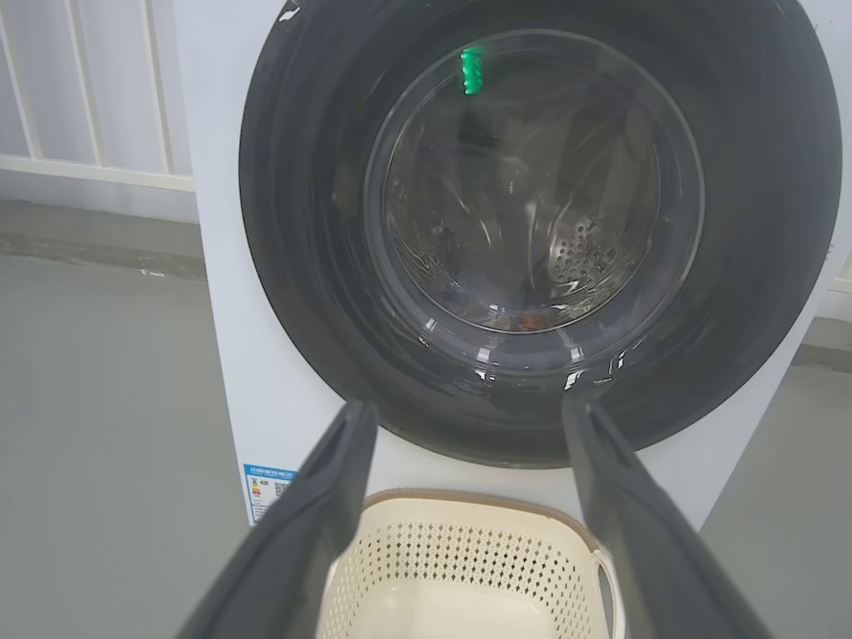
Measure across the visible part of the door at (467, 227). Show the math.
Physical span ≈ 45.2 cm
Endpoints: (245, 227), (833, 227)
Span in pixels = 833 - 245 = 588 px
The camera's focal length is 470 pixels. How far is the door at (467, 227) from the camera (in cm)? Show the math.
Depth = focal length * physical span / span in pixels = 470 * 45.2 / 588 = 36.1 cm
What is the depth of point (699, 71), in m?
0.325
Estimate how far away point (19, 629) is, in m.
0.445
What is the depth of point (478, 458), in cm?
46.4
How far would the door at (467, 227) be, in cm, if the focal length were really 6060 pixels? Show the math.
Depth = focal length * physical span / span in pixels = 6060 * 45.2 / 588 = 465.8 cm
